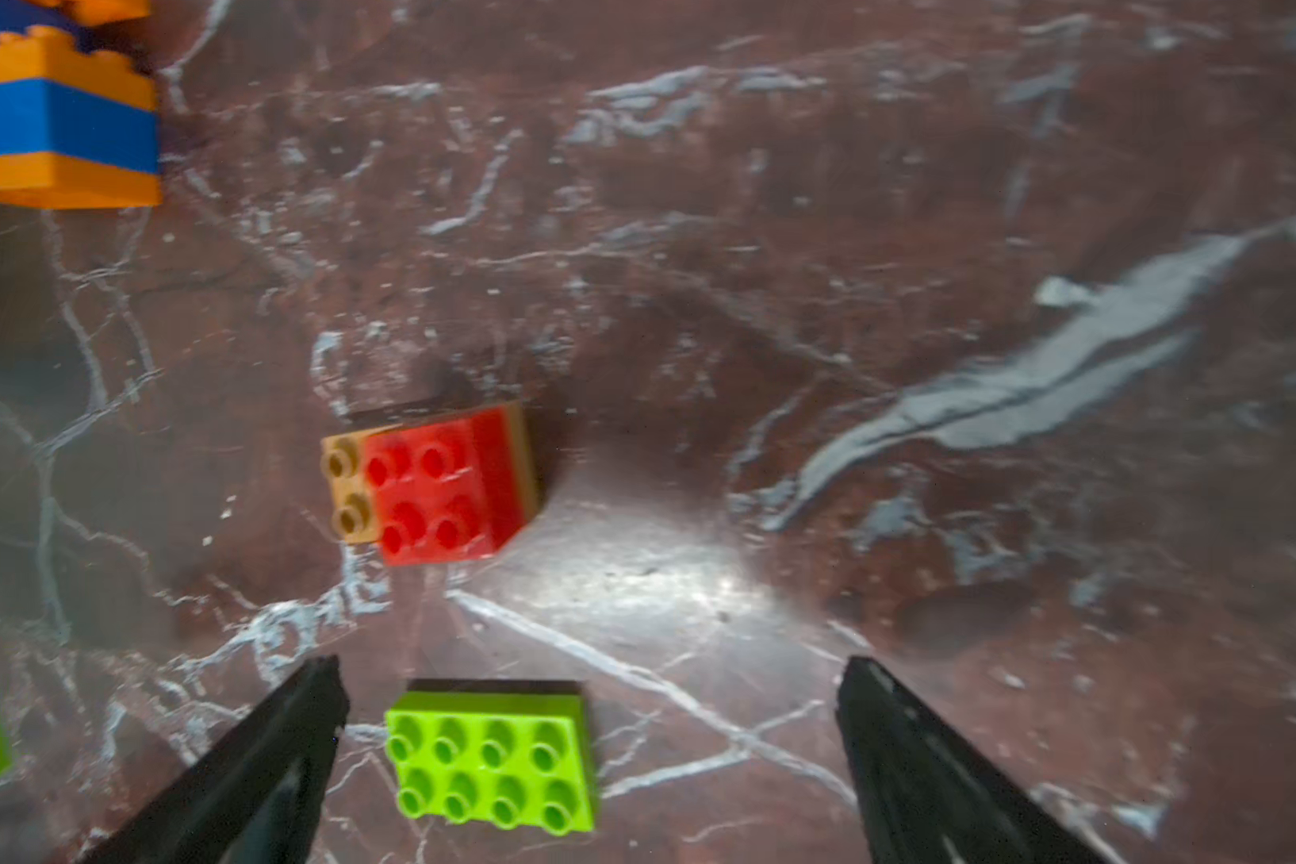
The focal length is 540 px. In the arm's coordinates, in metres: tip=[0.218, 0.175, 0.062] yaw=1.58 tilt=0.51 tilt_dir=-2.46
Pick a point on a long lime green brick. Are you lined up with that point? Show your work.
Long lime green brick: pixel (493, 760)
Going straight down, the gripper lands at: (653, 566)
Gap right in the image ~ -0.044 m
Gap up in the image ~ -0.057 m
Image right, in the arm's axes = (cos(yaw), sin(yaw)) = (cos(1.58), sin(1.58)) = (-0.009, 1.000)
Image up, in the arm's axes = (-sin(yaw), cos(yaw)) = (-1.000, -0.009)
Move = gap right * image right + gap up * image up = -0.044 * (-0.009, 1.000) + (-0.057) * (-1.000, -0.009) = (0.057, -0.043) m
Target = tip + move = (0.218, 0.175) + (0.057, -0.043) = (0.275, 0.132) m
Length of the move = sqrt(0.057**2 + (-0.043)**2) = 0.071 m
Lined up (within 0.02 m)? 0.071 >= 0.02, so no
